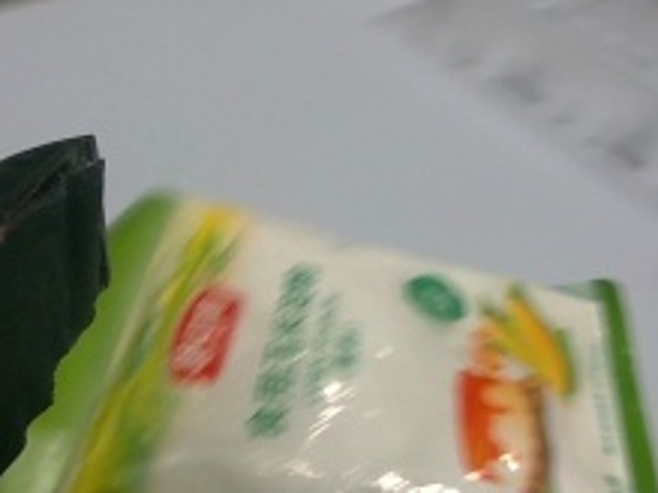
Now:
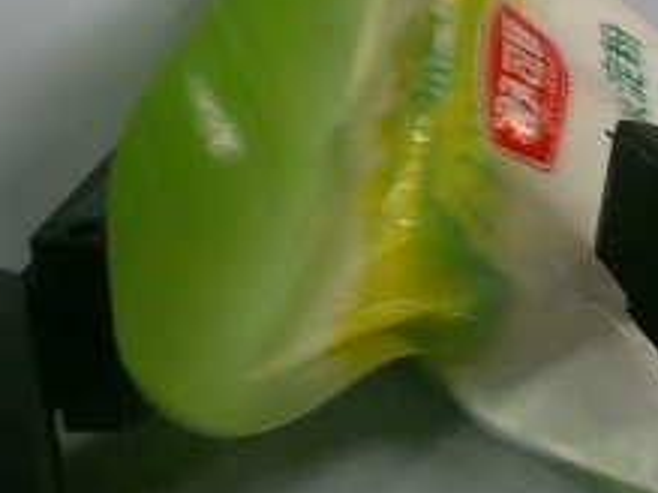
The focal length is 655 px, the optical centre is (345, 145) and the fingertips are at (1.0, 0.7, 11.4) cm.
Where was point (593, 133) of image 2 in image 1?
[245, 354]
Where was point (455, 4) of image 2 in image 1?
[165, 305]
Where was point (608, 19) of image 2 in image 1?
[296, 263]
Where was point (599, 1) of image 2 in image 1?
[295, 251]
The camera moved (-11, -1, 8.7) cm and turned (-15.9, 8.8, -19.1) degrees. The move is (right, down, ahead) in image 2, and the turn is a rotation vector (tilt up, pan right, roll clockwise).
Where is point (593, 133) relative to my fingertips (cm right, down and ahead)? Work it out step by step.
Same point in image 1: (245, 354)
Lens distortion: small
Without the rotation = (245, 354) rotated by (15.9, -8.8, 19.1) degrees = (112, 113)
Parallax in x = 112 − 593 = -481 px
Pixels from centre = 112 − 345 = -233 px
Depth = (focal length × move right − pixels from centre × move ahead) ÷ parallax = (655 × (-11) − (-233) × 8.7) ÷ (-481) = (-7205 − (-2027.1)) ÷ (-481) = -5177.9 ÷ (-481) = 10.8 cm
Right of the camera = (x − centre x) × depth ÷ focal length = (593 − 345) × 10.8 ÷ 655 = 4.1 cm
Down from the camera = (y − centre y) × depth ÷ focal length = (133 − 145) × 10.8 ÷ 655 = -0.2 cm
From the fingertips = (right, down, depth) − fingertips = (4.1, -0.2, 10.8) − (1.0, 0.7, 11.4) = (3.1, -0.9, -0.6) cm
Would the fingertips close on that exact spot? maybe
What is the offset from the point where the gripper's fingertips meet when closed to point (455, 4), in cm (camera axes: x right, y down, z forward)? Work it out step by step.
Same point in image 1: (165, 305)
Lens distortion: small
Without the rotation = (165, 305) rotated by (15.9, -8.8, 19.1) degrees = (42, 40)
Parallax in x = 42 − 455 = -413 px
Pixels from centre = 42 − 345 = -303 px
Depth = (focal length × move right − pixels from centre × move ahead) ÷ parallax = (655 × (-11) − (-303) × 8.7) ÷ (-413) = (-7205 − (-2636.1)) ÷ (-413) = -4568.9 ÷ (-413) = 11.1 cm
Right of the camera = (x − centre x) × depth ÷ focal length = (455 − 345) × 11.1 ÷ 655 = 1.9 cm
Down from the camera = (y − centre y) × depth ÷ focal length = (4 − 145) × 11.1 ÷ 655 = -2.4 cm
From the fingertips = (right, down, depth) − fingertips = (1.9, -2.4, 11.1) − (1.0, 0.7, 11.4) = (0.9, -3.1, -0.3) cm
Would the fingertips close on that exact spot? no
